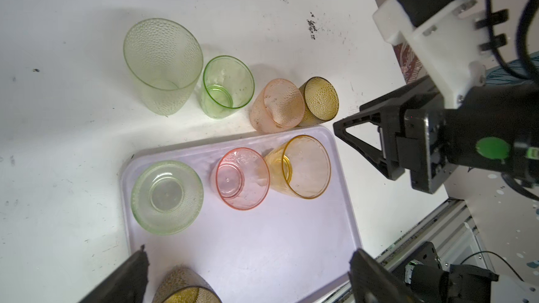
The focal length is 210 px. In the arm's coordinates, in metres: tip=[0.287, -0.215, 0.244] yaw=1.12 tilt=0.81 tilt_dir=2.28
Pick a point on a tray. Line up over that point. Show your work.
Tray: pixel (271, 253)
Where the gripper would land: (193, 225)
Error right in the picture ≈ 0.141 m
Error up in the picture ≈ -0.055 m
Picture right, in the arm's axes = (cos(yaw), sin(yaw)) = (cos(1.12), sin(1.12)) = (0.436, 0.900)
Picture up, in the arm's axes = (-sin(yaw), cos(yaw)) = (-0.900, 0.436)
Move = error right × picture right + error up × picture up = 0.141 × (0.436, 0.900) + (-0.055) × (-0.900, 0.436) = (0.111, 0.103) m
New position = tip + move = (0.287, -0.215) + (0.111, 0.103) = (0.398, -0.112) m
Length of the move = √(0.111² + 0.103²) = 0.151 m
Lined up before the move (within 0.02 m)? 0.151 ≥ 0.02, so no
